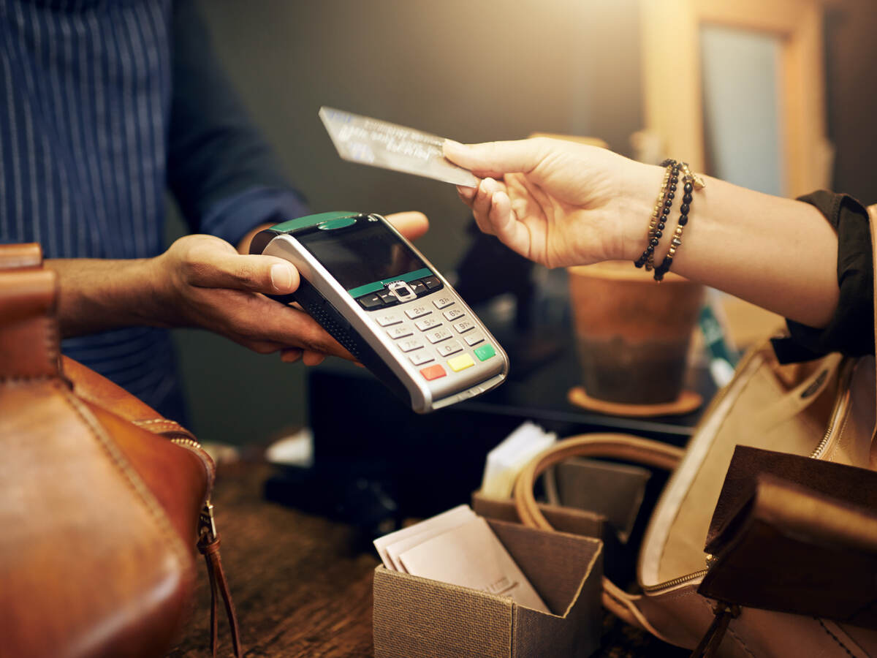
[request] how wide would u say the terracotta plant pot is
[reply] Close to 11.7 cm.
[request] Longest visible extent of the card payment terminal?
[reply] It measures roughly 14.3 cm.
[request] The credit card, length end to end?
[reply] Somewhere around 9.6 cm.
[request] Looking at this picture, how long is the black beaded bracelet located at <682, 219>?
[reply] Somewhere around 6.7 cm.
